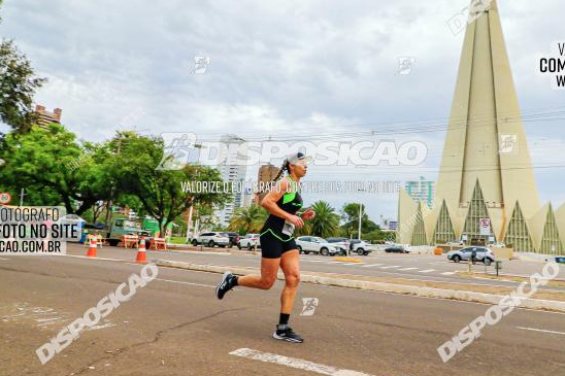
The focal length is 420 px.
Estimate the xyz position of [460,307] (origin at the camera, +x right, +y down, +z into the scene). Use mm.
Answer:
(3592, 2399, 8362)

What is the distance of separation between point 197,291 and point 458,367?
5.71 m

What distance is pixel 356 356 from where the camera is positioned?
4.24 metres

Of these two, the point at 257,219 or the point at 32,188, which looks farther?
the point at 257,219

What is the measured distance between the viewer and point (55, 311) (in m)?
5.87

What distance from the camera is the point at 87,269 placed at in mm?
11612

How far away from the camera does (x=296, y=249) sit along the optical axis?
503 centimetres

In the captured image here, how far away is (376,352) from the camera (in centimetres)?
444

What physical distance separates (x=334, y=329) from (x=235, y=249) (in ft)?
109

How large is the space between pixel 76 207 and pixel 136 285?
3579 cm

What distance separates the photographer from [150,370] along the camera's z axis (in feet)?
11.8

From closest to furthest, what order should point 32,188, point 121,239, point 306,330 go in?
point 306,330, point 121,239, point 32,188

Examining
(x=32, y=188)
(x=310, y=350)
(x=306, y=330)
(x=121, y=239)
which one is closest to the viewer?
(x=310, y=350)

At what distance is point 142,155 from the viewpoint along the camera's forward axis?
114 ft

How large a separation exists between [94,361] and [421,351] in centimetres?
326

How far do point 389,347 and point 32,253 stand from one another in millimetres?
15348

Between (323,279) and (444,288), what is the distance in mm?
3264

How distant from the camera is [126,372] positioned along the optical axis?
3.55 meters

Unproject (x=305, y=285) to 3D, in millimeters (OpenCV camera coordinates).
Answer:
(626, 2543, 11032)

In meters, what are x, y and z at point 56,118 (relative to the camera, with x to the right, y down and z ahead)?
(-41.85, -12.96, 79.52)

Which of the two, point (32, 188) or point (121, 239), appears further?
point (32, 188)

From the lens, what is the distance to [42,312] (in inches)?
227
